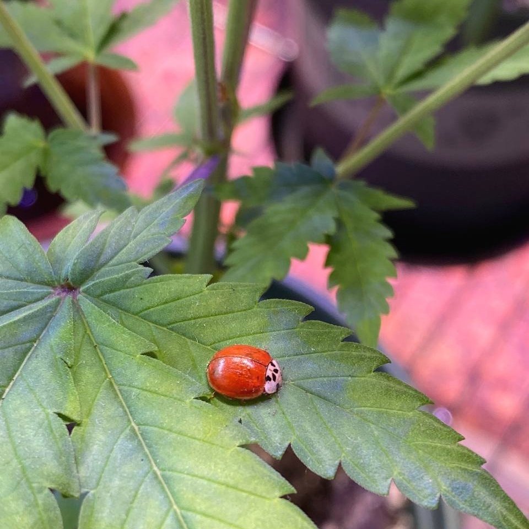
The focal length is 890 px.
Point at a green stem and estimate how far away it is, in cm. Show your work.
Location: (93, 98)
Edges: (91, 62), (95, 134)
Size in the image = sqrt((95 - 91)^2 + (134 - 62)^2) = 72 px
Physical size ≈ 1.1 cm
Depth = focal length * physical size / size in the image = 890 * 1.1 / 72 = 13.6 cm
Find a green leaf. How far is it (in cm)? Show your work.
Location: (360, 263)
Edges: (351, 182), (370, 345)
Size in the image = sqrt((370 - 351)^2 + (345 - 182)^2) = 164 px
Physical size ≈ 2.1 cm
Depth = focal length * physical size / size in the image = 890 * 2.1 / 164 = 11.4 cm
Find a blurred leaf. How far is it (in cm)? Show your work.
Location: (282, 234)
Edges: (224, 280), (332, 192)
Size in the image = sqrt((332 - 224)^2 + (280 - 192)^2) = 139 px
Physical size ≈ 1.8 cm
Depth = focal length * physical size / size in the image = 890 * 1.8 / 139 = 11.5 cm
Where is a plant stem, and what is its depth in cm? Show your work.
Location: (207, 134)
Edges: (203, 273), (205, 0)
Size in the image = sqrt((205 - 203)^2 + (273 - 0)^2) = 273 px
Physical size ≈ 3.5 cm
Depth = focal length * physical size / size in the image = 890 * 3.5 / 273 = 11.4 cm
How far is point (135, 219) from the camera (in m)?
0.099
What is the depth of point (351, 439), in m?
0.092
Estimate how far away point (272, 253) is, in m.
0.115
